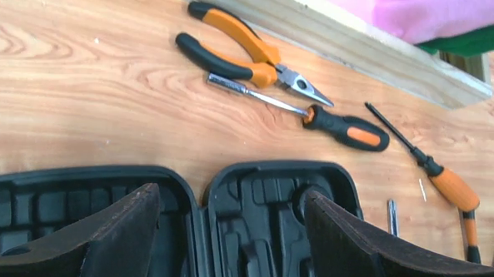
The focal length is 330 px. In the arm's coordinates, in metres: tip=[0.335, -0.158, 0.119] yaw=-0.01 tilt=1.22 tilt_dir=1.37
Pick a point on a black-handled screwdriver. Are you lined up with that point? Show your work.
Black-handled screwdriver: at (352, 131)
Spot straight below the gripper: (177, 214)
Error right in the image ~ 0.164 m
Error up in the image ~ 0.090 m
Image right, in the arm's axes = (cos(yaw), sin(yaw)) = (cos(-0.01), sin(-0.01)) = (1.000, -0.010)
Image up, in the arm's axes = (-sin(yaw), cos(yaw)) = (0.010, 1.000)
Move = error right * image right + error up * image up = 0.164 * (1.000, -0.010) + 0.090 * (0.010, 1.000) = (0.165, 0.088) m
New position = tip + move = (0.335, -0.158) + (0.165, 0.088) = (0.500, -0.070) m
Length of the move = sqrt(0.165**2 + 0.088**2) = 0.187 m
Lined up (within 0.02 m)? 0.187 >= 0.02, so no
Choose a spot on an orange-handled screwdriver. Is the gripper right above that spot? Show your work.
Orange-handled screwdriver: at (446, 181)
Spot straight below the gripper: (177, 214)
Error right in the image ~ 0.318 m
Error up in the image ~ 0.060 m
Image right, in the arm's axes = (cos(yaw), sin(yaw)) = (cos(-0.01), sin(-0.01)) = (1.000, -0.010)
Image up, in the arm's axes = (-sin(yaw), cos(yaw)) = (0.010, 1.000)
Move = error right * image right + error up * image up = 0.318 * (1.000, -0.010) + 0.060 * (0.010, 1.000) = (0.319, 0.057) m
New position = tip + move = (0.335, -0.158) + (0.319, 0.057) = (0.654, -0.101) m
Length of the move = sqrt(0.319**2 + 0.057**2) = 0.324 m
Lined up (within 0.02 m)? 0.324 >= 0.02, so no
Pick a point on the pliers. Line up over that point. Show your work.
Pliers: at (265, 70)
Spot straight below the gripper: (177, 214)
Error right in the image ~ 0.069 m
Error up in the image ~ 0.130 m
Image right, in the arm's axes = (cos(yaw), sin(yaw)) = (cos(-0.01), sin(-0.01)) = (1.000, -0.010)
Image up, in the arm's axes = (-sin(yaw), cos(yaw)) = (0.010, 1.000)
Move = error right * image right + error up * image up = 0.069 * (1.000, -0.010) + 0.130 * (0.010, 1.000) = (0.070, 0.129) m
New position = tip + move = (0.335, -0.158) + (0.070, 0.129) = (0.405, -0.029) m
Length of the move = sqrt(0.070**2 + 0.129**2) = 0.147 m
Lined up before the move (within 0.02 m)? 0.147 >= 0.02, so no
